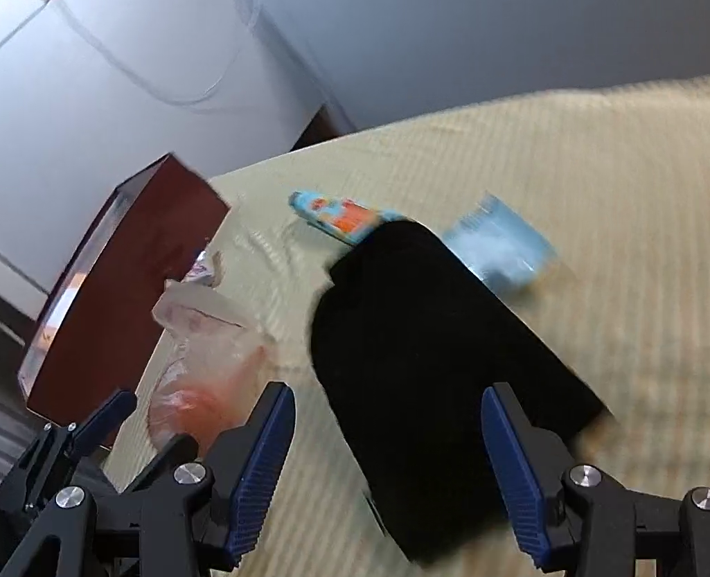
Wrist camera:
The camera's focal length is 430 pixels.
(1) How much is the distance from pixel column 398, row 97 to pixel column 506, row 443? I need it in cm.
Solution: 78.3
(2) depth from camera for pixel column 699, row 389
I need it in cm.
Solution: 12.8
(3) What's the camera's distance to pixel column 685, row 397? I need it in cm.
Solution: 13.0
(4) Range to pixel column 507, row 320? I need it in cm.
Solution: 17.4
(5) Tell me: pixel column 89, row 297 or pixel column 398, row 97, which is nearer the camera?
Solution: pixel column 89, row 297
